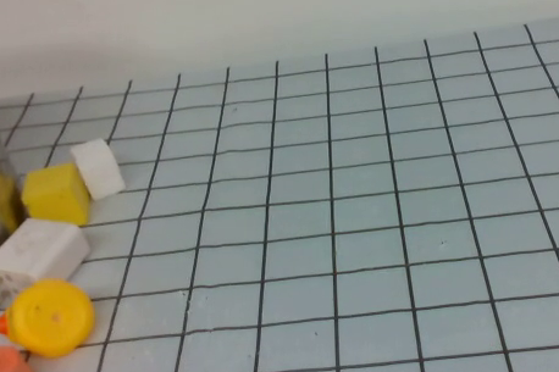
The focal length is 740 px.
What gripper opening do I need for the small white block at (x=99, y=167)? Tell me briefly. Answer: roughly 28 mm
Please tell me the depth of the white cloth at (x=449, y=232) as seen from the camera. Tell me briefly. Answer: It's 510 mm away.
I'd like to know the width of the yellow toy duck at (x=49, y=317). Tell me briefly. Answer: Something like 47 mm.
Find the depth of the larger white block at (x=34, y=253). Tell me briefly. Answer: I'd estimate 498 mm.
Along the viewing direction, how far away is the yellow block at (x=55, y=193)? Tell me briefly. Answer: The yellow block at (x=55, y=193) sits about 539 mm away.
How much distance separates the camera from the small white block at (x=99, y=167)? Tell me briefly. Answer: 572 mm.
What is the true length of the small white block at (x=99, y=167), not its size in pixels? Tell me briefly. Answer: I make the small white block at (x=99, y=167) about 43 mm.
